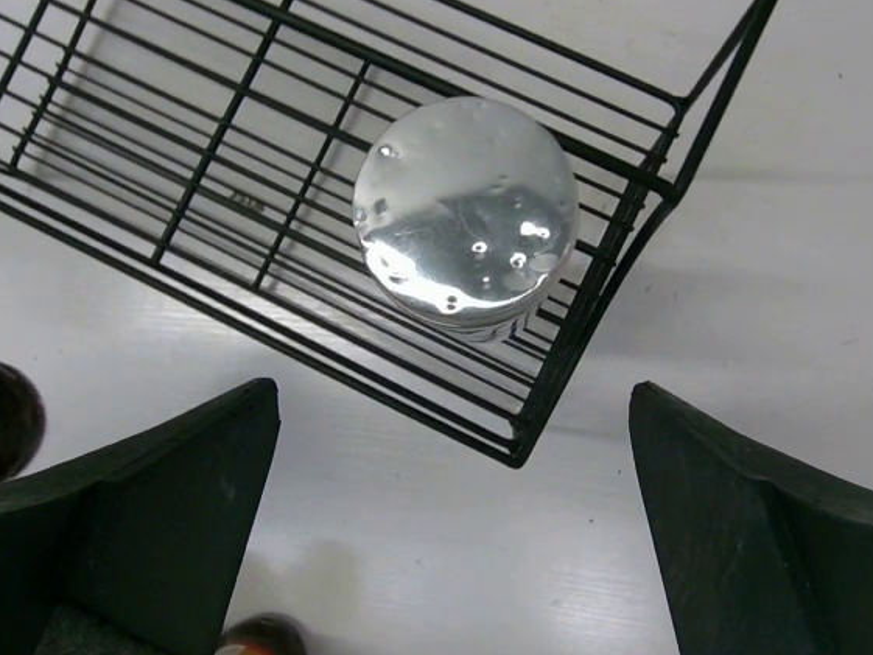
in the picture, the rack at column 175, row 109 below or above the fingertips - Above.
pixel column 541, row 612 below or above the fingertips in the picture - Below.
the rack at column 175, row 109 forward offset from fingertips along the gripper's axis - 33 cm.
